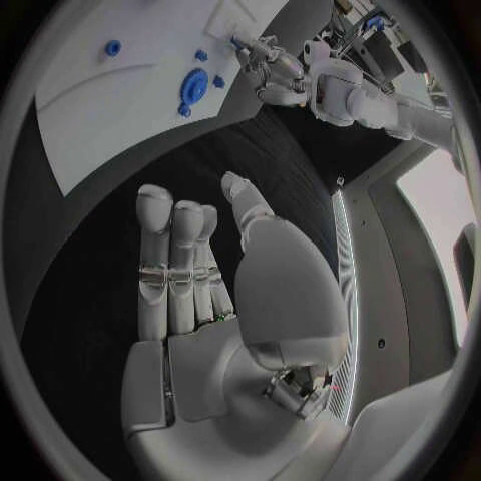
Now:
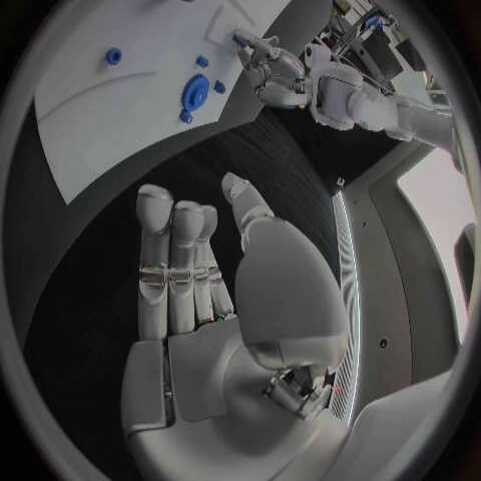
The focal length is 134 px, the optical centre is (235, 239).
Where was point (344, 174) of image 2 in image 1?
[344, 174]
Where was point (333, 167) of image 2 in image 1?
[332, 167]
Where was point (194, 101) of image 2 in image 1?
[193, 95]
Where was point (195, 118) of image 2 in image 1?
[194, 112]
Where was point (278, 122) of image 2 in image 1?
[278, 121]
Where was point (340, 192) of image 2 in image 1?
[339, 192]
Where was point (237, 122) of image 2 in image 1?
[237, 119]
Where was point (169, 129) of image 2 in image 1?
[168, 123]
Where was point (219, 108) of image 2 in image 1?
[219, 103]
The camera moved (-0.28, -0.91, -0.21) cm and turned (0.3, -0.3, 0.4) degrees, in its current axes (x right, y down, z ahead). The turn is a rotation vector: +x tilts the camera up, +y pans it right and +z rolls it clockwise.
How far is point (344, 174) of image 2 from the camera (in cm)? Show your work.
Match in image 1: (344, 174)
Lens distortion: too large to triangulate
Estimated depth ≈ 209.3 cm
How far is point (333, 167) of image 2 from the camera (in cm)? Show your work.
Match in image 1: (332, 167)
Lens distortion: too large to triangulate
Estimated depth ≈ 214.5 cm
